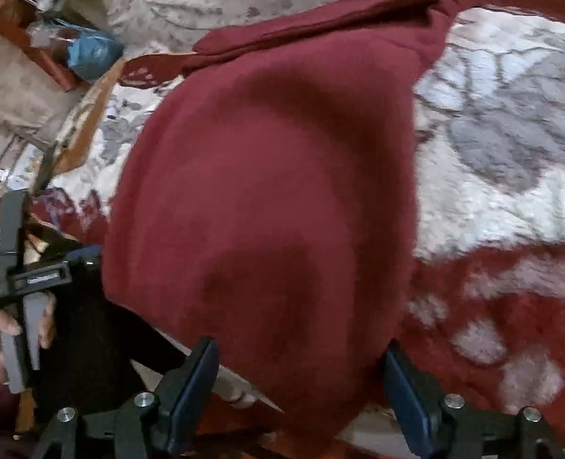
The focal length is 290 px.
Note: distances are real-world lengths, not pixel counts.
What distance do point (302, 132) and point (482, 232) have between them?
0.360ft

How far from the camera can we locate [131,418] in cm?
6.0

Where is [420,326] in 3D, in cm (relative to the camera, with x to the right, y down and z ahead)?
(5.8, 4.0, 10.7)

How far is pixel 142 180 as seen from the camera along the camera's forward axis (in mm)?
247

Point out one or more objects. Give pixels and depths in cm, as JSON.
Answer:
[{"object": "dark red fleece garment", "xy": [264, 204], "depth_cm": 15.7}]

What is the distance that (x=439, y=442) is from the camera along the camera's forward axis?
0.05 meters

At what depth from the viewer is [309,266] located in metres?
0.13

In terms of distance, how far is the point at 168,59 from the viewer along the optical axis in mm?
621

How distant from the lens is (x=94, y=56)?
833 mm

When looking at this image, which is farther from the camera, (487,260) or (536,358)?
(487,260)

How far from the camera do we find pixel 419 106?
14.5cm

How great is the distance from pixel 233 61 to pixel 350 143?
0.25 m

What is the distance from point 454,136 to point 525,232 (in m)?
0.06

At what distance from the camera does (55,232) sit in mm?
514

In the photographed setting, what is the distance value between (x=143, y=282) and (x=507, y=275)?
0.23 metres

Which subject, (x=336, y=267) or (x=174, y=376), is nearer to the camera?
(x=174, y=376)

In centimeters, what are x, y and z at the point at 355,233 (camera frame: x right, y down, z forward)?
(3.3, 0.1, 12.9)

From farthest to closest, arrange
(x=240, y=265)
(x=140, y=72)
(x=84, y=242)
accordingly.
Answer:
1. (x=140, y=72)
2. (x=84, y=242)
3. (x=240, y=265)
